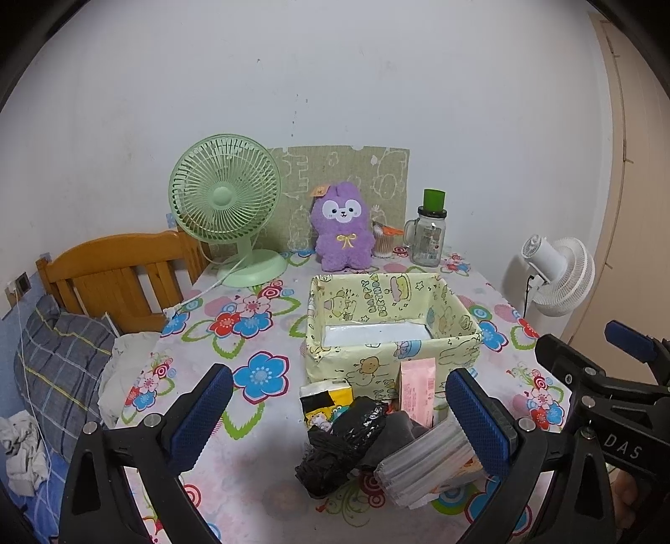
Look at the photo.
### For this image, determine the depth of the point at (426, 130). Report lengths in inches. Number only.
22.0

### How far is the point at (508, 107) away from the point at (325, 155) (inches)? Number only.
23.9

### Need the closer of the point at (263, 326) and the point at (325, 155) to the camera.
point at (263, 326)

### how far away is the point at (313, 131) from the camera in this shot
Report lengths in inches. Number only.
21.5

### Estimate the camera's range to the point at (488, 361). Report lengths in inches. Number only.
13.4

